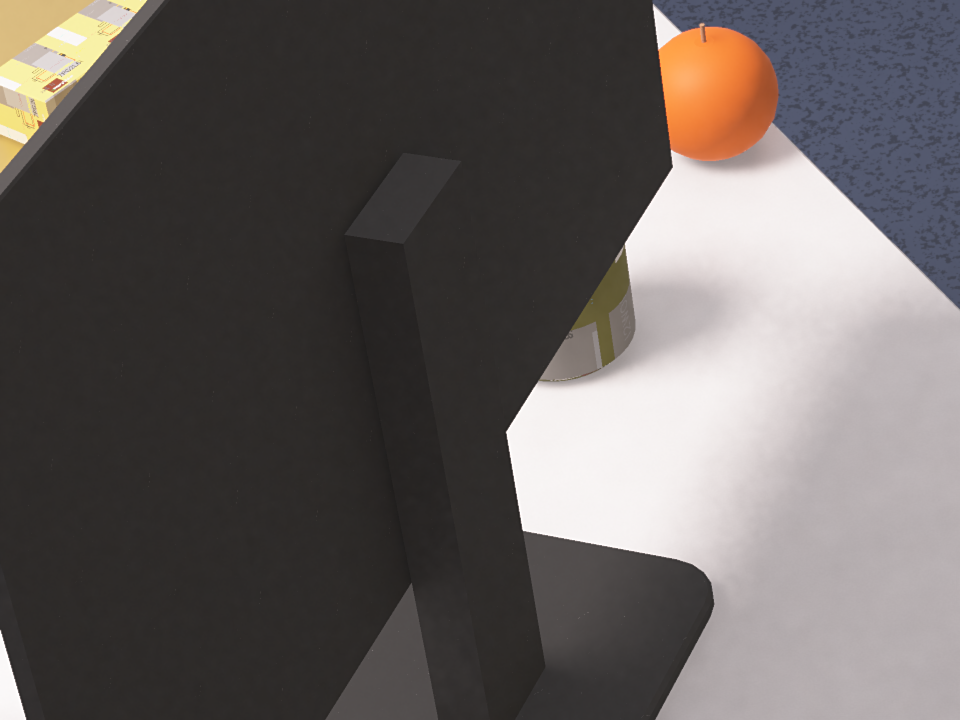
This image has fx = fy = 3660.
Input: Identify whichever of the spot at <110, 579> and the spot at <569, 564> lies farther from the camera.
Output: The spot at <569, 564> is further.
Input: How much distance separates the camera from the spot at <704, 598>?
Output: The depth is 161cm.
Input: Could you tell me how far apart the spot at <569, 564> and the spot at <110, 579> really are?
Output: Best guess: 41cm.
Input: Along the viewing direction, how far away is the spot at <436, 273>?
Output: It's about 142cm away.
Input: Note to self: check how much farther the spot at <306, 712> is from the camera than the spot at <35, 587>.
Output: Looks like 21cm.
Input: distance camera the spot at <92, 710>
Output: Roughly 127cm.
